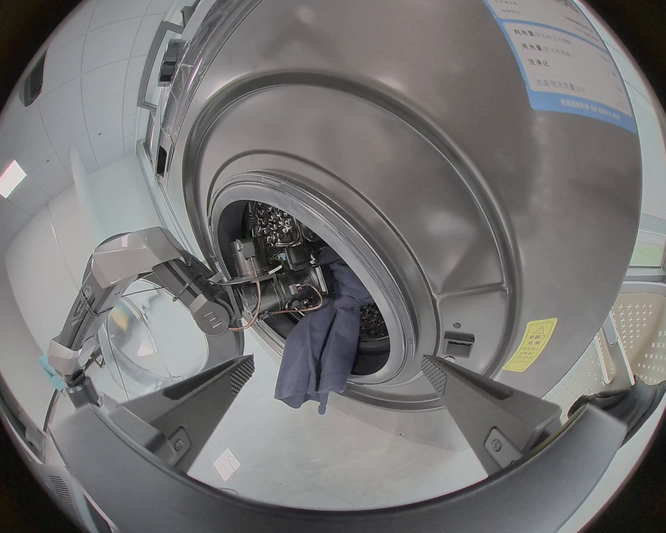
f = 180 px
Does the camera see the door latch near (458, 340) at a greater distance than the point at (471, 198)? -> Yes.
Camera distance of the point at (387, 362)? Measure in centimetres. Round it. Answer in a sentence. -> The distance between the lens and the point at (387, 362) is 17 centimetres.
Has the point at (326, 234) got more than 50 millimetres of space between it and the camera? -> Yes.
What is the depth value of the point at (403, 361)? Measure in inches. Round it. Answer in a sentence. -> The distance from the camera to the point at (403, 361) is 6 inches.
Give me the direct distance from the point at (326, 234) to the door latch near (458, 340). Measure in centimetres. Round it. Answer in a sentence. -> The door latch near (458, 340) lies at a distance from the point at (326, 234) of about 12 centimetres.
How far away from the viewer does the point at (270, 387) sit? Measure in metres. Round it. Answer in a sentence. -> In this image, the depth of the point at (270, 387) is roughly 0.60 metres.
